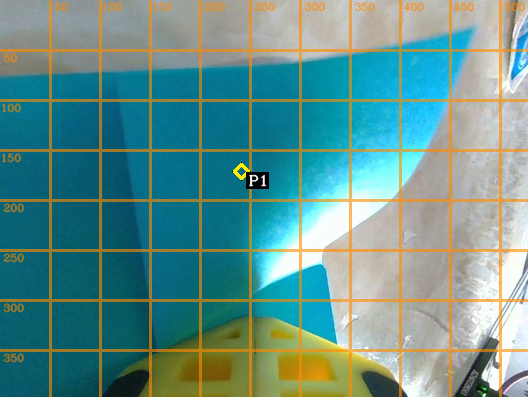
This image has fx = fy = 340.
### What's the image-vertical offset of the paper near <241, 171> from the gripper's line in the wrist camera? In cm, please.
Up 4.6 centimetres.

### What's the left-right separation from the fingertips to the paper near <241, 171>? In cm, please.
Left 0.3 centimetres.

